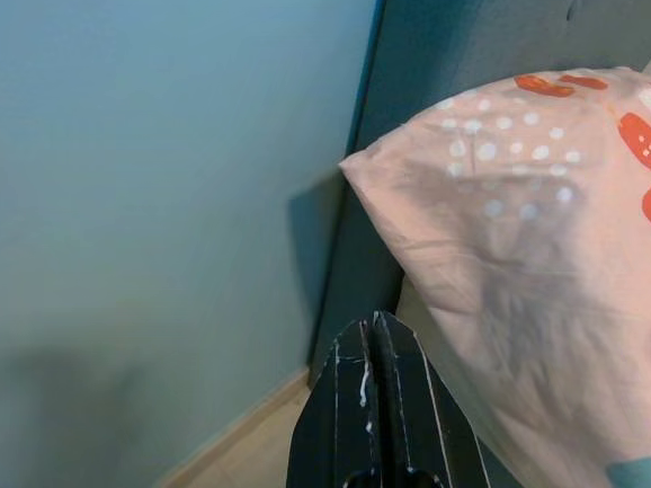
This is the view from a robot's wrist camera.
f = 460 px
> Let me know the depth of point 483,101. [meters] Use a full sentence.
Point 483,101 is at a depth of 0.381 meters.
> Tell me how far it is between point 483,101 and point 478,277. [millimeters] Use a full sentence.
distance from point 483,101 to point 478,277 is roughly 151 millimeters
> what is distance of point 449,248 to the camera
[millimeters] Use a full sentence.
Point 449,248 appears at a camera distance of 404 millimeters.
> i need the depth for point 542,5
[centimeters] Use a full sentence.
The depth of point 542,5 is 39.8 centimeters.
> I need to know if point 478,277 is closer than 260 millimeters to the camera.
No
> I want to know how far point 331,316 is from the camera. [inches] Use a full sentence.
The distance between the lens and point 331,316 is 27.0 inches.
